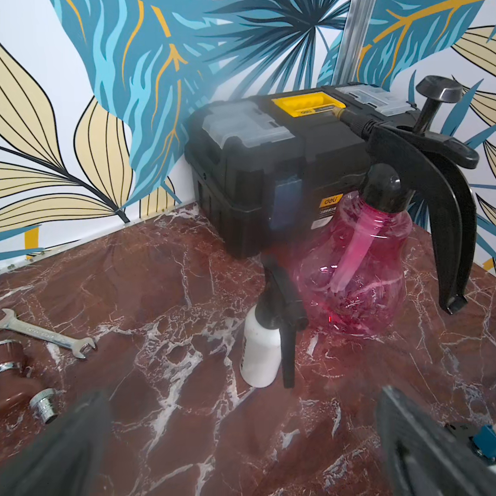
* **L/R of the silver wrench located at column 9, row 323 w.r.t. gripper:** left
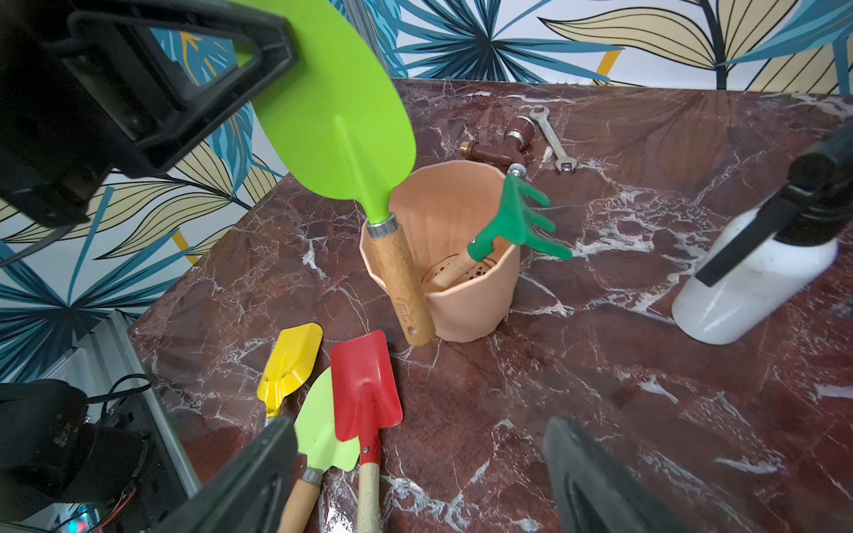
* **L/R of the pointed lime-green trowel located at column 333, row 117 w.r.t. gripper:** left
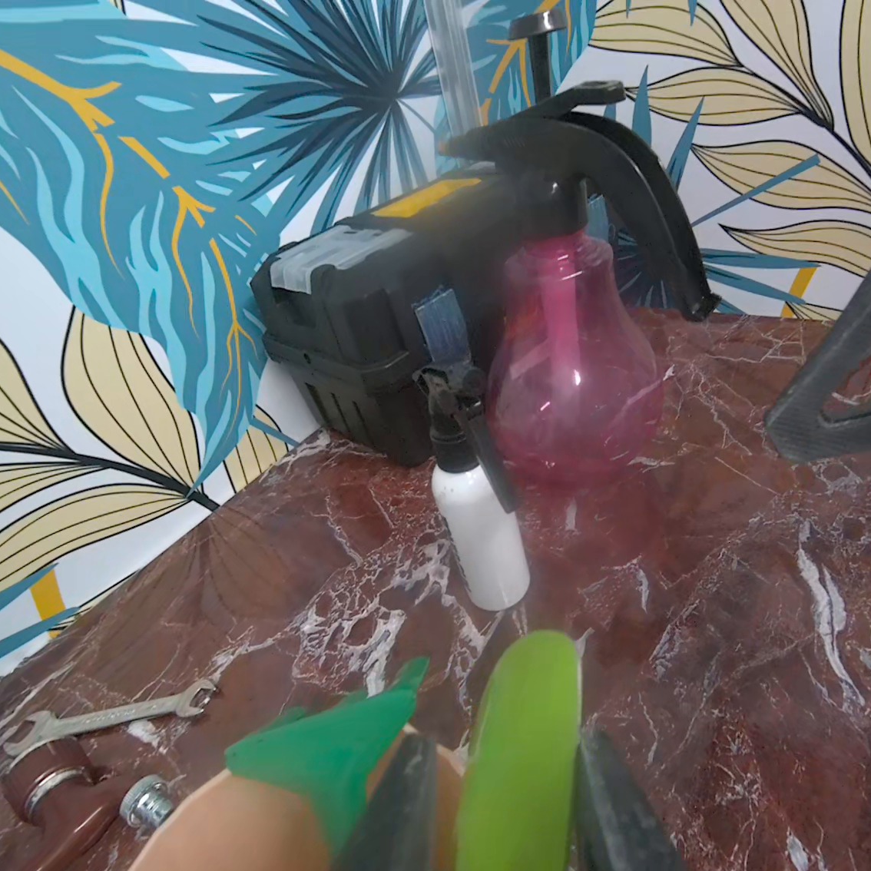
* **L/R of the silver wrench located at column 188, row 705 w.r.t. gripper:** left
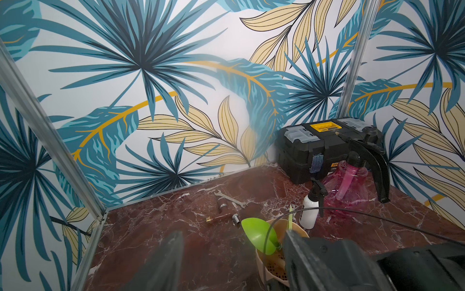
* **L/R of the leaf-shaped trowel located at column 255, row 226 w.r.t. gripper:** right
